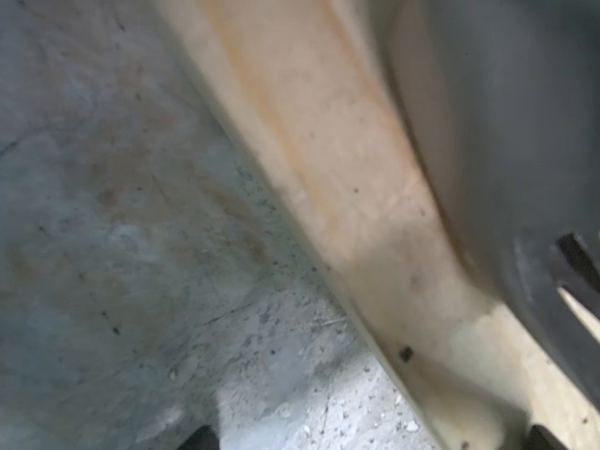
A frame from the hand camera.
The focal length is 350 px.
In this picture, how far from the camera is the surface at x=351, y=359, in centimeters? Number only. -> 11.3
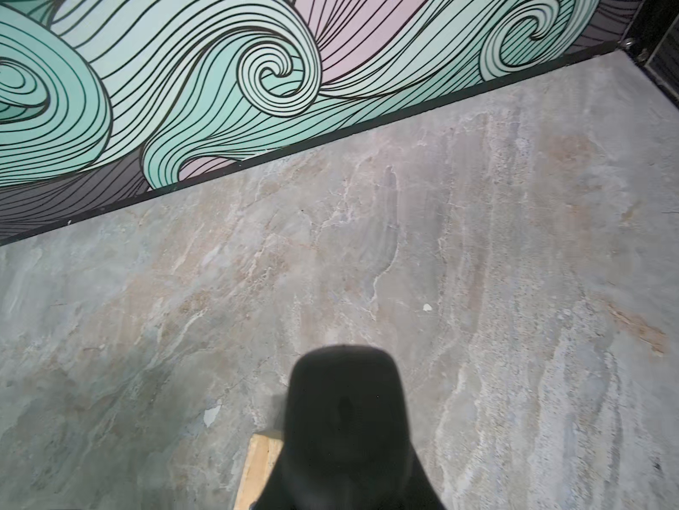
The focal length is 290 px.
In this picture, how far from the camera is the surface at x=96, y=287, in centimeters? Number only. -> 41.6
